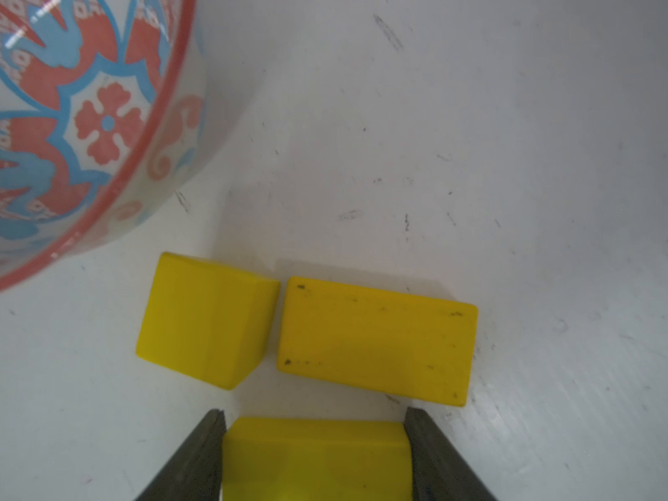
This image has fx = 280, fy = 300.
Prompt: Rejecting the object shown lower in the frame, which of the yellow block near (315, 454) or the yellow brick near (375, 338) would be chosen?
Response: The yellow brick

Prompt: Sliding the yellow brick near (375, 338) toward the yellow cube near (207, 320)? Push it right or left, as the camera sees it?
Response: Left

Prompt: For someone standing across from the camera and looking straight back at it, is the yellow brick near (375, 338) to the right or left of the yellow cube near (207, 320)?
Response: Left

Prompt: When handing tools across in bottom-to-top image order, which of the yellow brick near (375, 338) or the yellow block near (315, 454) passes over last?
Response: The yellow brick

